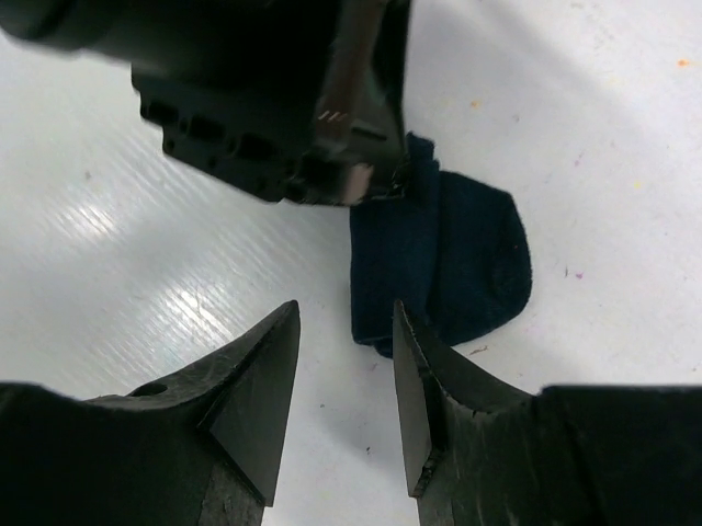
**Measure the spot at (x=615, y=29) to the spot at (x=682, y=382), straight line. (Unit: cm) No need to be exact. Don't use digits.**
Eighteen centimetres.

**How far from the camera would you say the spot at (x=659, y=157) is (cm)? No need to be exact. Don't use digits.**
Twenty-one centimetres.

**Which is nearer to us in this shot, the spot at (x=406, y=375) or the spot at (x=310, y=335)?**
The spot at (x=406, y=375).

**dist the spot at (x=406, y=375) to the spot at (x=530, y=63) (cm)? No need to be exact. Don't use digits.**
Eighteen centimetres.

**does the spot at (x=530, y=63) exceed 9 centimetres in distance from the camera**
Yes.

**Figure out whether the spot at (x=275, y=409) or the spot at (x=615, y=29) is nearer the camera.**
The spot at (x=275, y=409).

